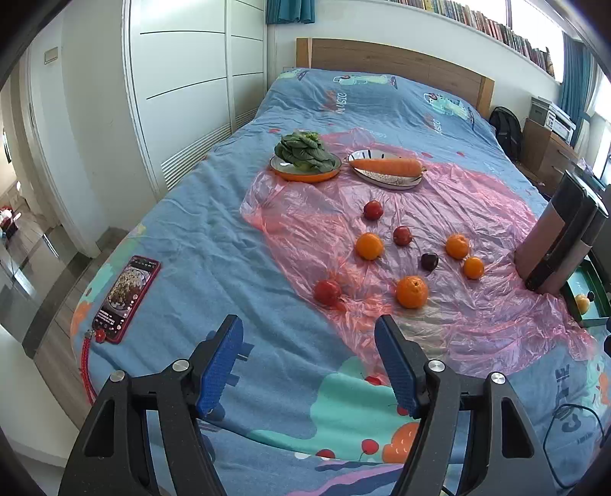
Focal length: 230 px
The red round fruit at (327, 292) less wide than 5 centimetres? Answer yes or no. Yes.
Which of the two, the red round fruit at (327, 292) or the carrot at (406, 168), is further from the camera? carrot
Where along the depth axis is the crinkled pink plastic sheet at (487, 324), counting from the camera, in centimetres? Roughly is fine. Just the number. 26
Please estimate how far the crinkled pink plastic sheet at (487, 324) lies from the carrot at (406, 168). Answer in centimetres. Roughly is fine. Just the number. 40
